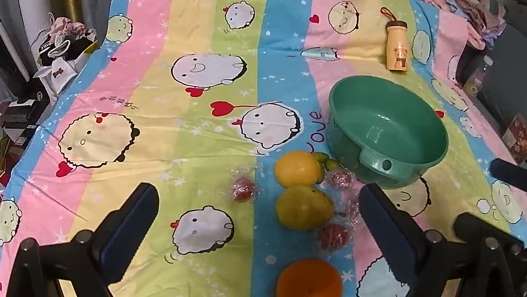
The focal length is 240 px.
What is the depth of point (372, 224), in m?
0.091
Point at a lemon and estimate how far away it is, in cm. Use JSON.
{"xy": [297, 168], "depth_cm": 28.6}
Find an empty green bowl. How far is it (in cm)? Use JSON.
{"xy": [387, 129], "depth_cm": 40.2}
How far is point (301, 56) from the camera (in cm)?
60.2
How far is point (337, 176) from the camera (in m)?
0.303
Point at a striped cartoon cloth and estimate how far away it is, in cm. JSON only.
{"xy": [191, 118], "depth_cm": 39.1}
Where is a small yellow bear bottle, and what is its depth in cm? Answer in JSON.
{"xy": [397, 47], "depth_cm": 55.0}
